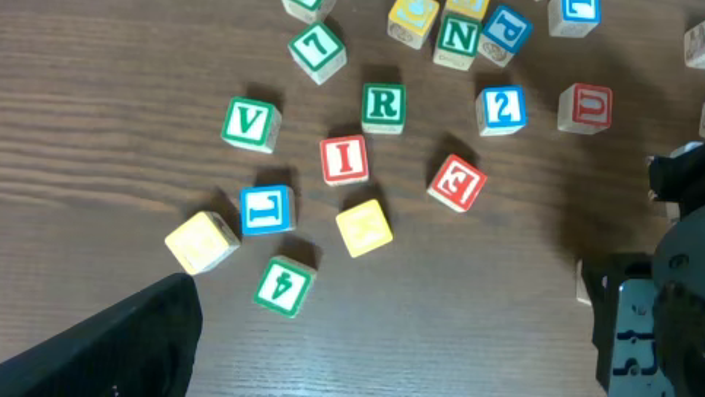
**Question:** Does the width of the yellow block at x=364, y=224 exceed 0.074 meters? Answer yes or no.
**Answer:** no

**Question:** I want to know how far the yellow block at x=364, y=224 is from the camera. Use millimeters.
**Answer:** 318

